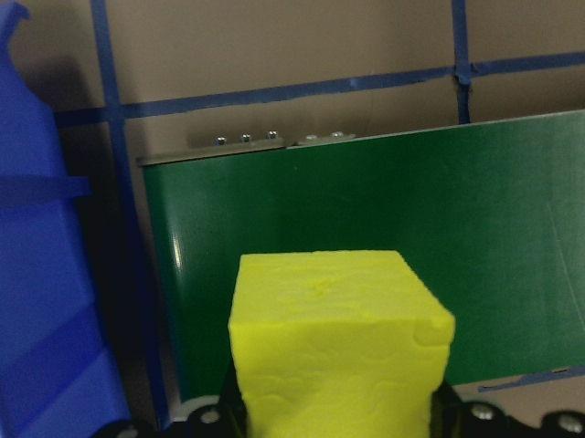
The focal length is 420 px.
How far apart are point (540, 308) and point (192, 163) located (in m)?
0.212

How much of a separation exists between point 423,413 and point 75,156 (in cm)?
27.5

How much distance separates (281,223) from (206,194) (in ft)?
0.143

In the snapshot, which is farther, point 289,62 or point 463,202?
point 289,62

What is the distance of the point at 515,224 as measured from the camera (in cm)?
23.5

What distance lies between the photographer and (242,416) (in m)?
0.114

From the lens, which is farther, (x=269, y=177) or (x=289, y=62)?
(x=289, y=62)

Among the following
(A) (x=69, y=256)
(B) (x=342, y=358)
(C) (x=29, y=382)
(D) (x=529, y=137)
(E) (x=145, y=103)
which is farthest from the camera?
(E) (x=145, y=103)

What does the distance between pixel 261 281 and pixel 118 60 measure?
23.0 centimetres

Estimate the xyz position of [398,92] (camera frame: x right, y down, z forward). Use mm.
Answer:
(73, -90, 299)

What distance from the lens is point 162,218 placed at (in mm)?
231

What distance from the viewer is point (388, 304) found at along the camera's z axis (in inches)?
4.66

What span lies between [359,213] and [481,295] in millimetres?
83

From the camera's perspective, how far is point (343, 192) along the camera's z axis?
9.07 inches

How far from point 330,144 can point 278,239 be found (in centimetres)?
5.9

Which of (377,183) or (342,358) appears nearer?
(342,358)

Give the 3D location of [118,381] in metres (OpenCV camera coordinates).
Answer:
(-0.124, 0.114, 0.295)

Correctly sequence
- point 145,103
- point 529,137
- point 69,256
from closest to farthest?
point 529,137, point 69,256, point 145,103

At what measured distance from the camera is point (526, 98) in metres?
0.303

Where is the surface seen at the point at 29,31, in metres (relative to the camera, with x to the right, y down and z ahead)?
(-0.180, -0.127, 0.285)

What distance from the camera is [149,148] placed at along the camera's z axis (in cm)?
29.5

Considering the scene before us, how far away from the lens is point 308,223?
0.759ft

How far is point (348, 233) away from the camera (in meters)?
0.233
